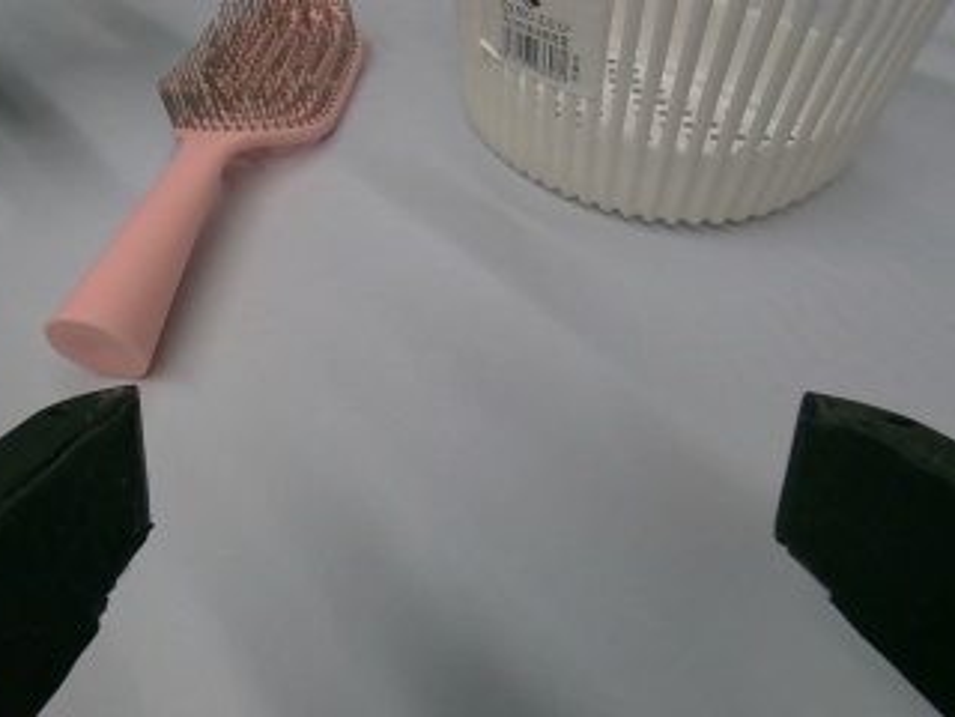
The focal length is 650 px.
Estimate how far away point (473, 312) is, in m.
0.207
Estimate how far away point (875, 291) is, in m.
0.194
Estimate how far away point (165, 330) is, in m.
0.217
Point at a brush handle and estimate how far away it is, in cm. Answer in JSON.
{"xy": [105, 327], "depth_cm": 18.3}
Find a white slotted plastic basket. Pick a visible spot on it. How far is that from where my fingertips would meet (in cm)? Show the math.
Where the fingertips would meet: pixel (446, 408), depth ≈ 11.2 cm
White slotted plastic basket: pixel (729, 115), depth ≈ 18.4 cm
Forward = object depth − fingertip depth = 18.4 − 11.2 = 7.2 cm
Right of the fingertips ≈ 8.7 cm
Down from the fingertips ≈ -7.8 cm
Distance = √(forward² + right² + down²) = √(7.2² + 8.7² + (-7.8)²) = 13.7 cm
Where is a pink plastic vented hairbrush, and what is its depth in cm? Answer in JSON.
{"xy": [258, 88], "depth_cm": 28.2}
